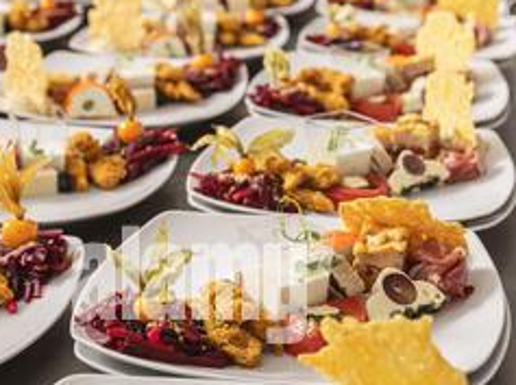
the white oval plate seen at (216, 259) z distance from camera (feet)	5
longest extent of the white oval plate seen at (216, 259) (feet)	1
